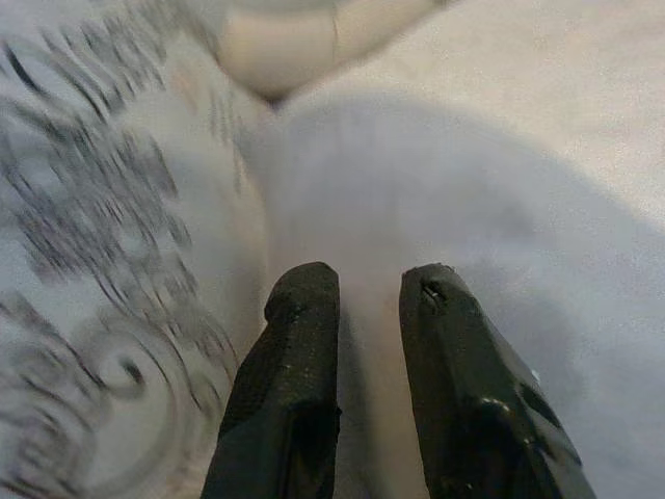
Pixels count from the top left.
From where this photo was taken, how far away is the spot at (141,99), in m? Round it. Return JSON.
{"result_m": 0.35}
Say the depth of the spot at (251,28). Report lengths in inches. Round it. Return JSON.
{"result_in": 34}
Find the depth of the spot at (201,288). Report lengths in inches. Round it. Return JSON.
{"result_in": 9}
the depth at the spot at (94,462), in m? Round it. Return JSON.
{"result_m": 0.13}
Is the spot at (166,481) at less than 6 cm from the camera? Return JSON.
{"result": false}
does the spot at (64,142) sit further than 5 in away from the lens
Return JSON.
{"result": true}
